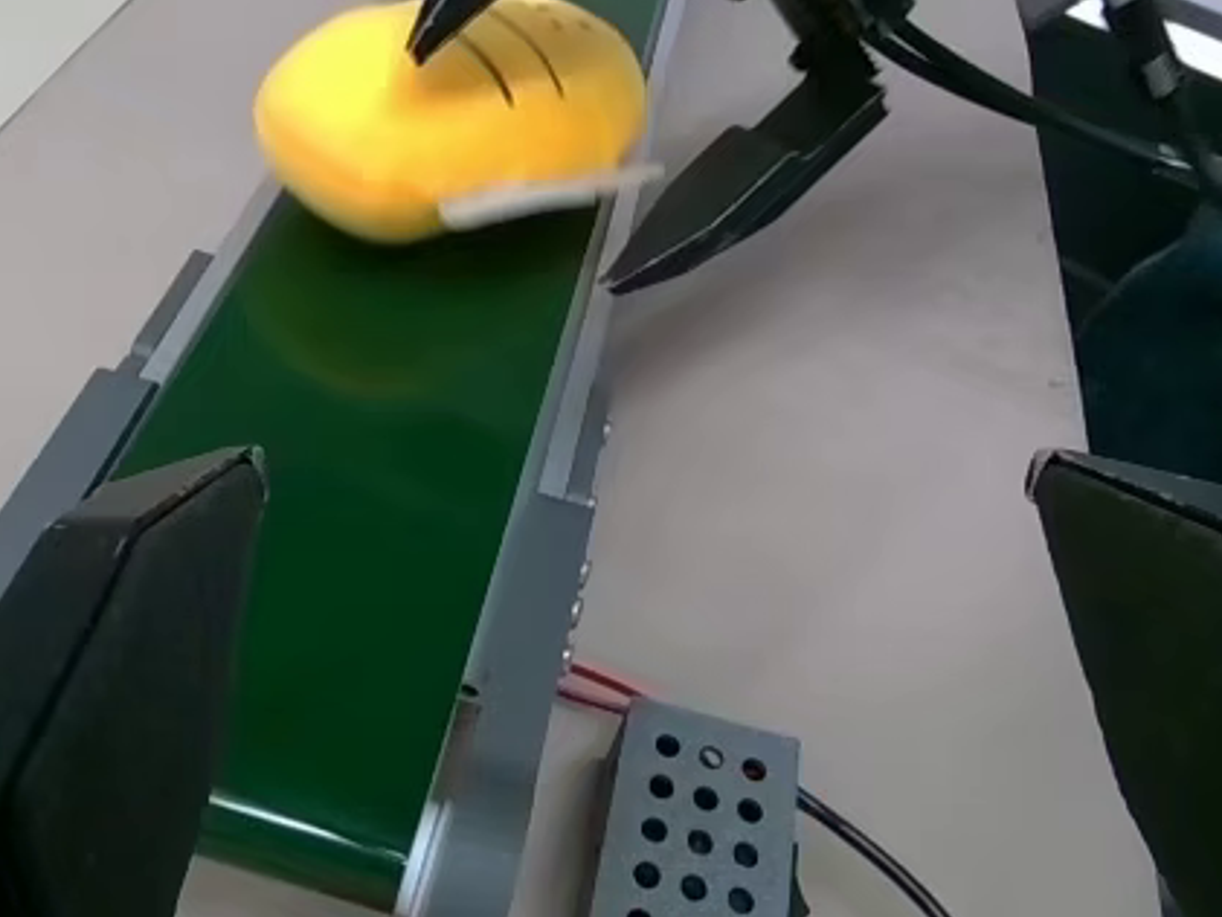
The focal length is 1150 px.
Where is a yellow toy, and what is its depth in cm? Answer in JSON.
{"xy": [521, 120], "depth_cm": 26.3}
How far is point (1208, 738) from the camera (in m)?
0.077
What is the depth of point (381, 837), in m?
0.189
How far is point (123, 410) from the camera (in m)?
0.236
